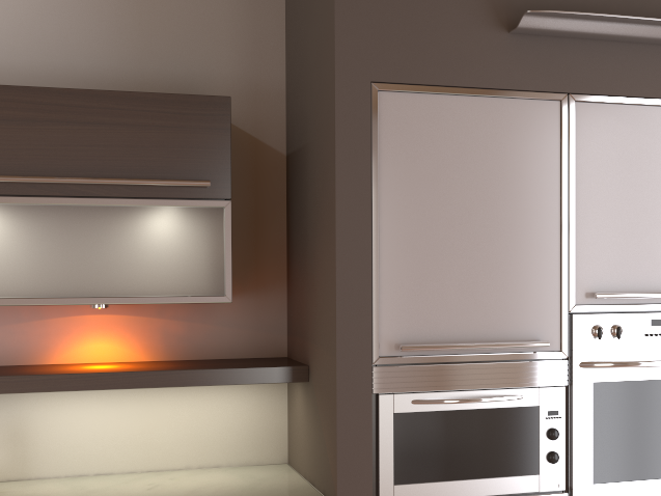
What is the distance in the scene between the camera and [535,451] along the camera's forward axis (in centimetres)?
260

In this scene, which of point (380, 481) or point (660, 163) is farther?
point (660, 163)

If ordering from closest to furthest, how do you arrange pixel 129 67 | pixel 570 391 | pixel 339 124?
pixel 339 124 → pixel 570 391 → pixel 129 67

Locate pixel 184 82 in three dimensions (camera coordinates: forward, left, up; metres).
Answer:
(2.97, 0.46, 0.53)

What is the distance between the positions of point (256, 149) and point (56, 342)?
0.88 m

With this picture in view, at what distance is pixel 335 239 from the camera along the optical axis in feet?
8.08

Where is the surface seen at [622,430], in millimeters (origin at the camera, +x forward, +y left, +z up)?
(2675, -860, -537)

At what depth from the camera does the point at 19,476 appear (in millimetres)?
2799

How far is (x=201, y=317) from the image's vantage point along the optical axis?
9.71 ft

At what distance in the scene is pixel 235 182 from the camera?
3.00 meters

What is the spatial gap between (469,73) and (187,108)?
2.64ft

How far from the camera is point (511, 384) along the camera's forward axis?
8.50 ft

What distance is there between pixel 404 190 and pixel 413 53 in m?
0.37

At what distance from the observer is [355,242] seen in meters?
2.48

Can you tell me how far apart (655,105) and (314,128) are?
40.0 inches

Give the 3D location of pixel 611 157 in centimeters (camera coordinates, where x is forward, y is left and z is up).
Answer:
(270, -83, 27)

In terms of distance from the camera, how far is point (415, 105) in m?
2.54

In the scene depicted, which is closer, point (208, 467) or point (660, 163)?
point (660, 163)

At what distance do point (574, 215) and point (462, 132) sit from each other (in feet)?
1.36

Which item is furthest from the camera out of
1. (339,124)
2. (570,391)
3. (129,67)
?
(129,67)

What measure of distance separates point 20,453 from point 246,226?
39.0 inches

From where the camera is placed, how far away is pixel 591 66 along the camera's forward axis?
268 cm

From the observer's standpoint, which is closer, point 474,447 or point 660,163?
point 474,447
